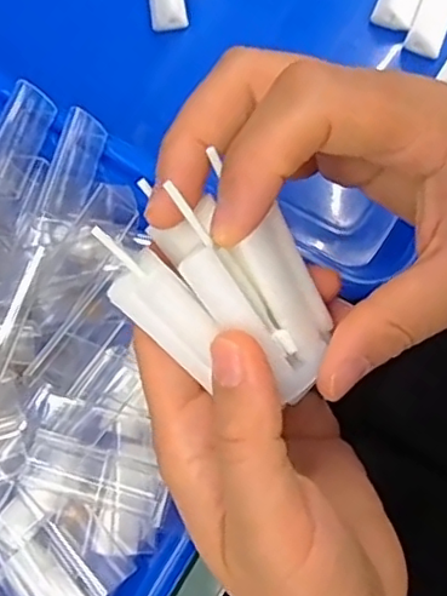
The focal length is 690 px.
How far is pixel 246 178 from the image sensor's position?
161mm

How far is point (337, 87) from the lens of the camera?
0.158 metres

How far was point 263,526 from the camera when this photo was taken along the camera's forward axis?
0.577 feet

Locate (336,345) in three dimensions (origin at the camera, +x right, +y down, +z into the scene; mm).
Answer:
(32, 13, 192)

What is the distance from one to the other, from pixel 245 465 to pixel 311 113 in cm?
8.8

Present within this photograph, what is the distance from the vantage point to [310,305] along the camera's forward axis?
195 mm

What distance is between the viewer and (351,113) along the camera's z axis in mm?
159

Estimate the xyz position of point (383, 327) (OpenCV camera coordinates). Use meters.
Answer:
(0.046, 0.008, 0.191)

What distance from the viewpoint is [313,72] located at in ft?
0.518

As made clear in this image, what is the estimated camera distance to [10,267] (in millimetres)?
297

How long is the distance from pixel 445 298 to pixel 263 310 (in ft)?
0.170

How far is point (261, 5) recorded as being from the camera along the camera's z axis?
1.185ft

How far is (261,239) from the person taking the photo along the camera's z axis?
0.176 metres

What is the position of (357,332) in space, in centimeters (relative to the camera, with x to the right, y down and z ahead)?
(3.9, 1.0, 19.2)
